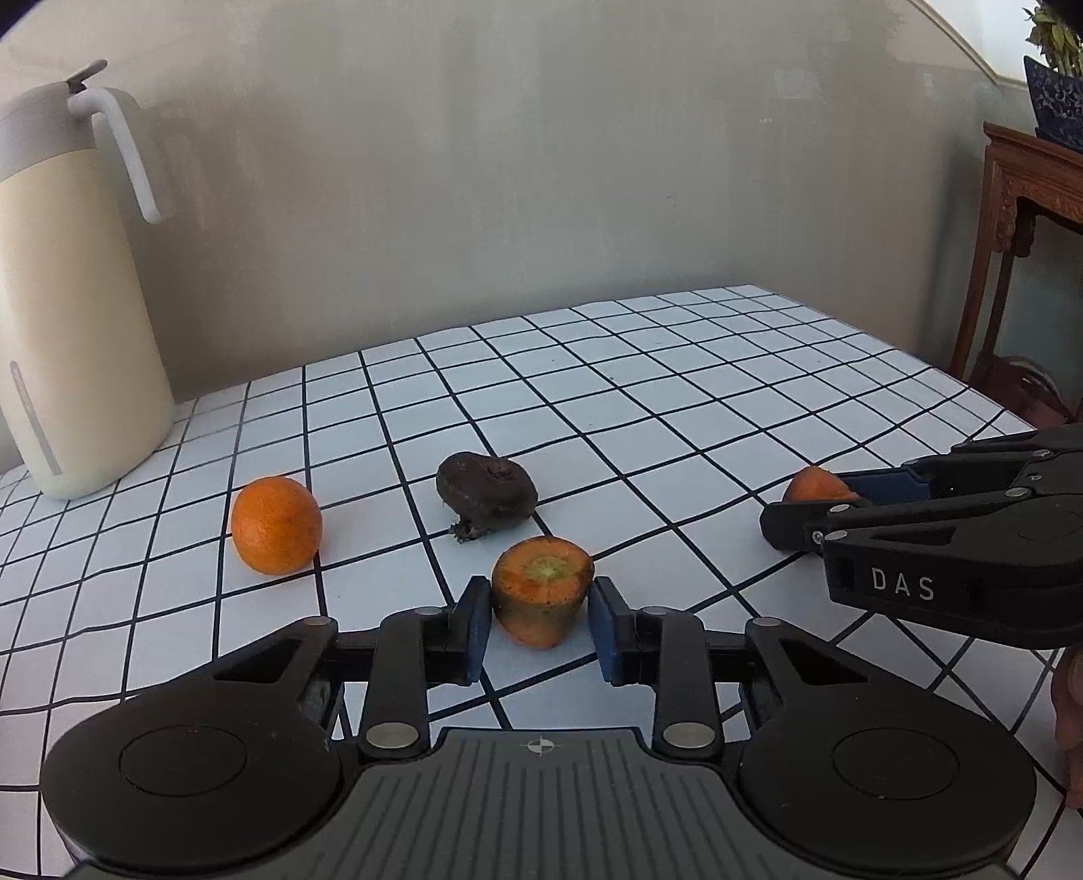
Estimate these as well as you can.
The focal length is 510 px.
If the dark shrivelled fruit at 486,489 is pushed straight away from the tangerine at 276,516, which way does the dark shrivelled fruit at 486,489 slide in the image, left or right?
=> Right
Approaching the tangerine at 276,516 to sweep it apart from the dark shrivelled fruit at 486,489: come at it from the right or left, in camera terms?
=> Right
